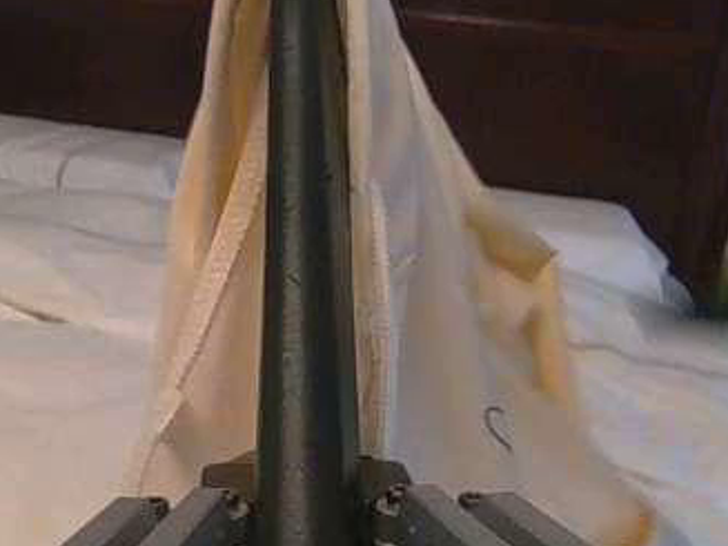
Query: Say the depth of pixel (128, 210). No need to be exact.
Result: 4 feet
Query: Compared with pixel (553, 172), is pixel (72, 426) closer to the camera? Write 1 for yes and 0 for no.
Result: 1
Query: Distance between pixel (170, 90) and pixel (571, 101) please
No need to be exact.
Result: 3 feet
Query: How much distance separates the camera from pixel (170, 90)? No need to be exact.
Result: 6 feet
Query: I want to know how far pixel (571, 101) is from the camera. No need to be exact.
Result: 6 feet
